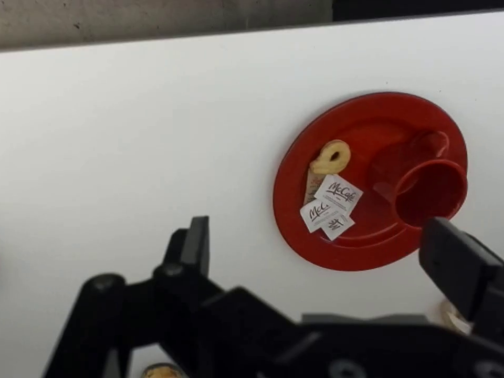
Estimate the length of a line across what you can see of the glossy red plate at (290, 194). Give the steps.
Real span: about 26.0 cm
Edges: (313, 263), (416, 96)
Span in the image = sqrt((416 - 313)^2 + (263 - 96)^2) = 196 px
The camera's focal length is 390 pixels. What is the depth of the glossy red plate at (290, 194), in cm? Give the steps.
Depth = focal length * real span / span in the image = 390 * 26.0 / 196 = 51.7 cm
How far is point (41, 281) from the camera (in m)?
0.537
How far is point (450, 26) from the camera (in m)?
0.447
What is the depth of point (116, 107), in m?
0.445
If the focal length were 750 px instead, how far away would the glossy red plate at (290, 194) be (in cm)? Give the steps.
Depth = focal length * real span / span in the image = 750 * 26.0 / 196 = 99.5 cm
